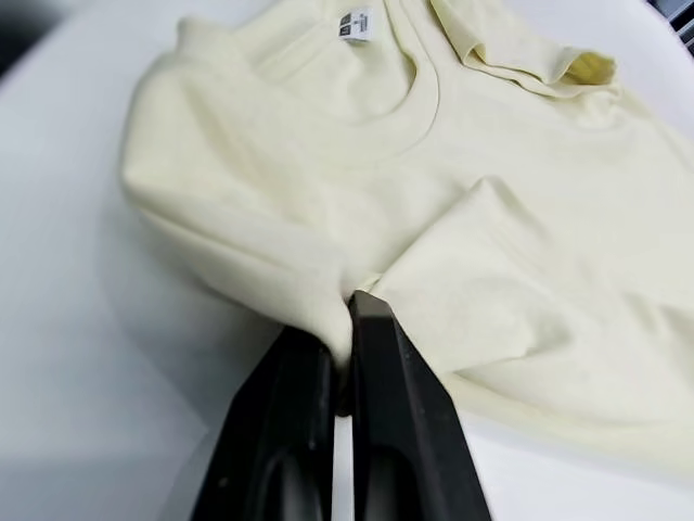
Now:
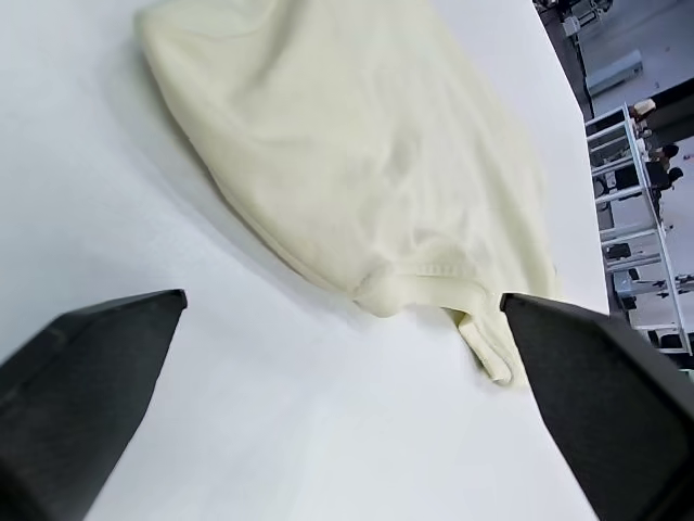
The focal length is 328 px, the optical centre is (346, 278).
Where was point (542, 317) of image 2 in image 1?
on the gripper
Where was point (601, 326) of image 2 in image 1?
on the gripper
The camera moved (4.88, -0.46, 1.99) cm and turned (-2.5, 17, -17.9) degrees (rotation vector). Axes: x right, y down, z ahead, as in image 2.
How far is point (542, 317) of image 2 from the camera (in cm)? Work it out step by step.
Match in image 1: it moves with the camera, so can't triangulate
Depth by eye: about 8.2 cm
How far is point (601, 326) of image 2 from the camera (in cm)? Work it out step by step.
Match in image 1: it moves with the camera, so can't triangulate
Depth by eye: about 6.3 cm
